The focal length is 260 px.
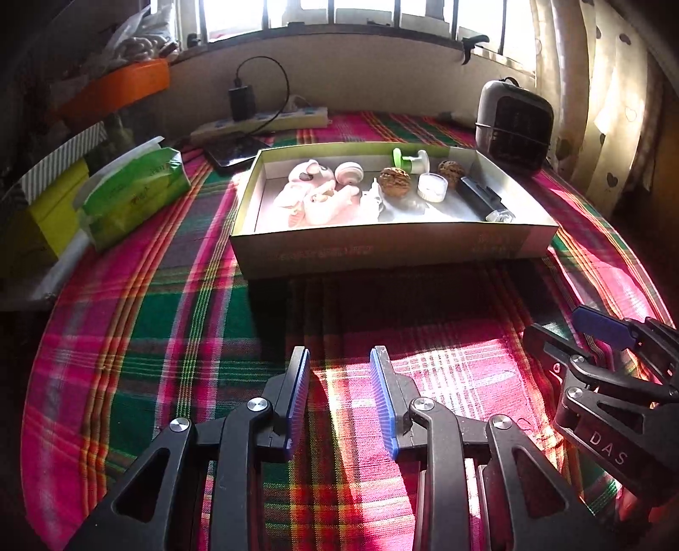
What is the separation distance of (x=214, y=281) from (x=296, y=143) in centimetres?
25.4

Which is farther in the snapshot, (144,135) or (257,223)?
(144,135)

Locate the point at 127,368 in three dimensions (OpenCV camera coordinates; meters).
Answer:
(-0.134, 0.050, 0.119)

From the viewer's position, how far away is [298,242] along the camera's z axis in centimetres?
13.9

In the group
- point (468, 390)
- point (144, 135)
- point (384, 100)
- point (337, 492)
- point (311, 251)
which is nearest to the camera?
point (337, 492)

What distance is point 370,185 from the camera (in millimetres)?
237

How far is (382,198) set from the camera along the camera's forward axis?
22.1 cm

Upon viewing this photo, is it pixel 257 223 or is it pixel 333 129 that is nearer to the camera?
pixel 257 223

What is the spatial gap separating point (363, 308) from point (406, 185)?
0.127m

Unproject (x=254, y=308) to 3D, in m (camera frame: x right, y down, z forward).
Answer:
(-0.051, 0.012, 0.150)

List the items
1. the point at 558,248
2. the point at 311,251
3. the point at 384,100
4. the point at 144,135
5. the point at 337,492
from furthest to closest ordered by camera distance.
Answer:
the point at 384,100, the point at 144,135, the point at 558,248, the point at 311,251, the point at 337,492

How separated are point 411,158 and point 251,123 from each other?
305 mm

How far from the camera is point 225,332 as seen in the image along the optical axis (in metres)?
0.139

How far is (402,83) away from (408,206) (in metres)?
0.448

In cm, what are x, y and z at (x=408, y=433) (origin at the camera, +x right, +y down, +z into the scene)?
(2.1, 4.5, 7.0)

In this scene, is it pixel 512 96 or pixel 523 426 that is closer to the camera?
pixel 523 426

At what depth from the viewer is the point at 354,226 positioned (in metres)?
0.136

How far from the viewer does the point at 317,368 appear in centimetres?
12.6

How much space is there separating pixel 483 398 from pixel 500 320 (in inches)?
2.15

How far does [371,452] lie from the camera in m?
0.099

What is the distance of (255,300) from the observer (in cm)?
15.3

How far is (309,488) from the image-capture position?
3.46 inches

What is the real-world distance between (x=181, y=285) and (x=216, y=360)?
0.069 meters
